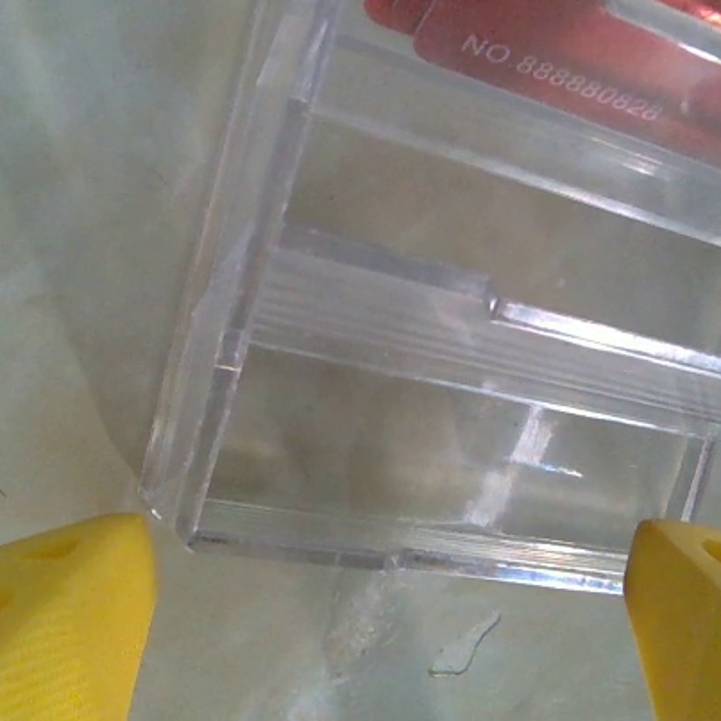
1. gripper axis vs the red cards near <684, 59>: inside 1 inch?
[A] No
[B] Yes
A
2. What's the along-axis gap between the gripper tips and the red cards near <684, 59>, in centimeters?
1.2 centimeters
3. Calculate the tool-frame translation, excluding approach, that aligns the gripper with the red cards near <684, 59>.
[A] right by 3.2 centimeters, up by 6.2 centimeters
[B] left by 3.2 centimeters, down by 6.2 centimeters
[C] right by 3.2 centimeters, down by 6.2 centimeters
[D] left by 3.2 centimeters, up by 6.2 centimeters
A
